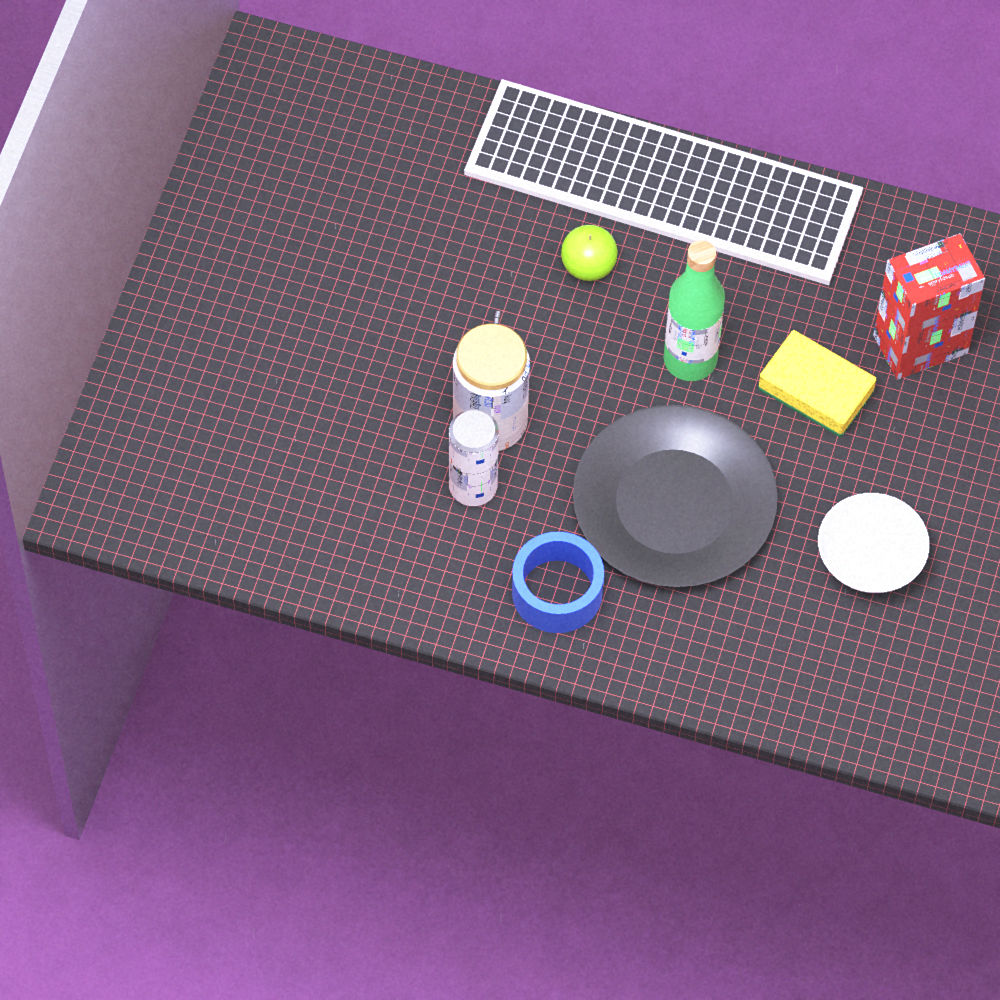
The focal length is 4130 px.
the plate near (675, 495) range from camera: 4.52 m
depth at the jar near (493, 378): 4.41 m
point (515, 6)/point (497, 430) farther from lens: point (515, 6)
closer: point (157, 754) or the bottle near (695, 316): the bottle near (695, 316)
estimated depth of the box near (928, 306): 4.46 m
